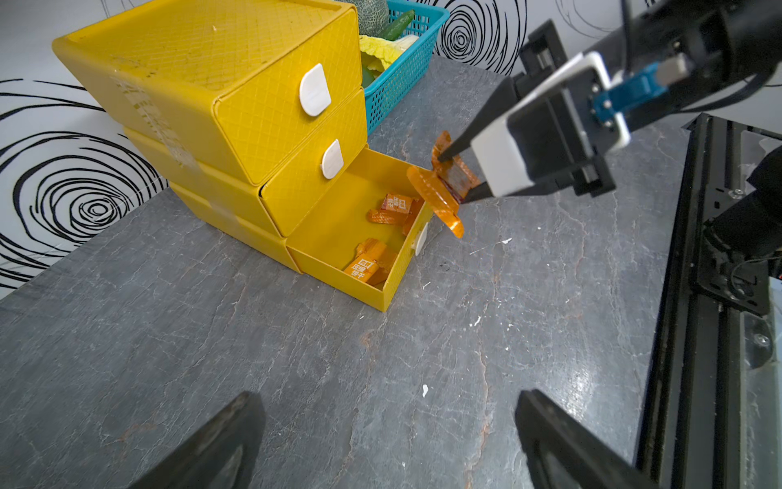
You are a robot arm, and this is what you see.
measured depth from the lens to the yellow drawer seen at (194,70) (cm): 21.5
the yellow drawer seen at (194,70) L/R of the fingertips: left
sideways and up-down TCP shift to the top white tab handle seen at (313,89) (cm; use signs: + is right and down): -6.7, -9.6
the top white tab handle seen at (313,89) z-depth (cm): 24.8
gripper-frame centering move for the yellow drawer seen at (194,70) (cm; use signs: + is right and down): -15.3, -10.7
